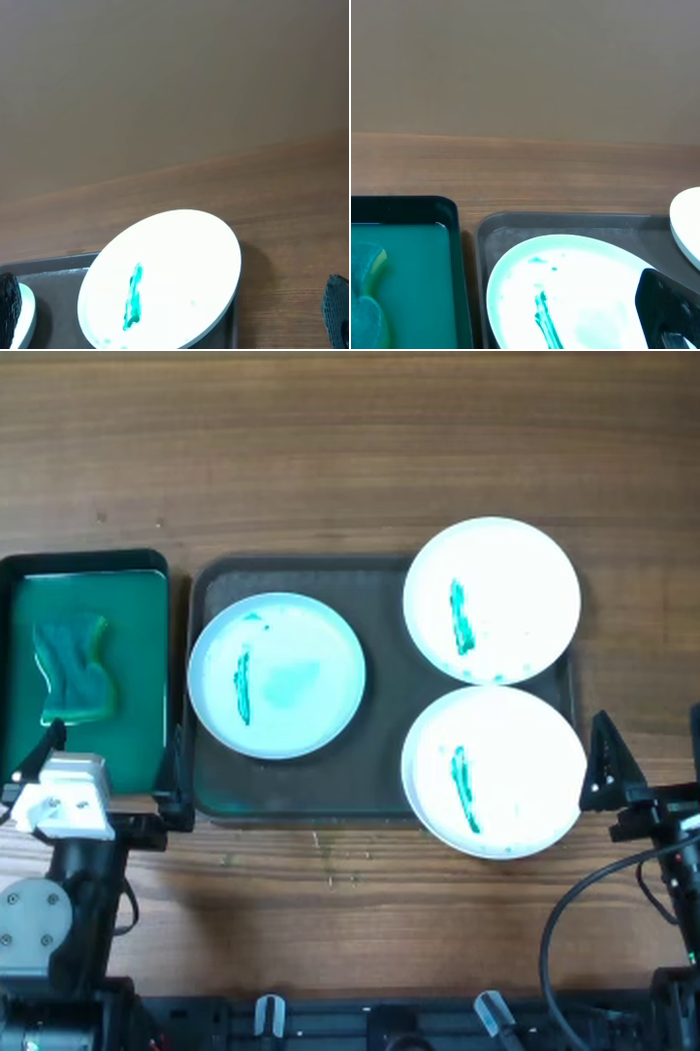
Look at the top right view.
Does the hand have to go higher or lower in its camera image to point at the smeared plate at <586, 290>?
down
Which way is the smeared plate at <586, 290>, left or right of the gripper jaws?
right
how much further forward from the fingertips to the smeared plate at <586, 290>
approximately 6.1 inches
